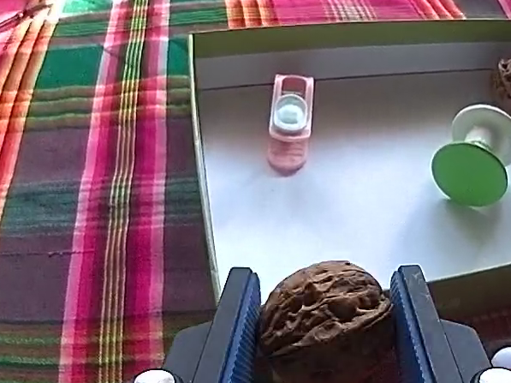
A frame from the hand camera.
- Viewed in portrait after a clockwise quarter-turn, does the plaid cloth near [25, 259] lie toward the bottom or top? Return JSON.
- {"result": "top"}
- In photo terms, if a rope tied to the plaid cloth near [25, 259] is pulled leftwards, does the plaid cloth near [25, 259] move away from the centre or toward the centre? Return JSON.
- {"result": "away from the centre"}
